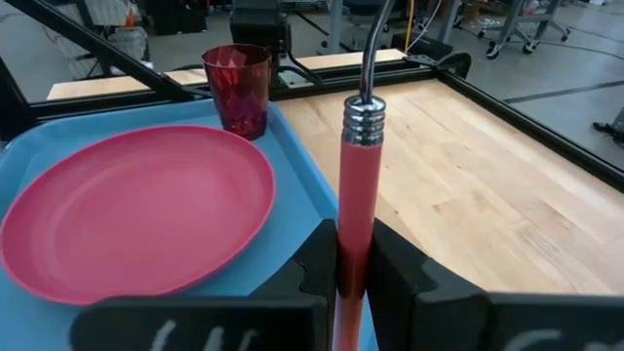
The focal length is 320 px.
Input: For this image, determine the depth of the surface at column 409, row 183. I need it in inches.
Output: 15.6 inches
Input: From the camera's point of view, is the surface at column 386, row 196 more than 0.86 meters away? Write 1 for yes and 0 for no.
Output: 0
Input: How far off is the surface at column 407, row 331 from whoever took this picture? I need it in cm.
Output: 6.0 centimeters
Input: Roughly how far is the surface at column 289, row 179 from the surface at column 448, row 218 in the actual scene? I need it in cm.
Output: 19.0 centimeters
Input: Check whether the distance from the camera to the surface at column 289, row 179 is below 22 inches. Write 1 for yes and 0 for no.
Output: 1
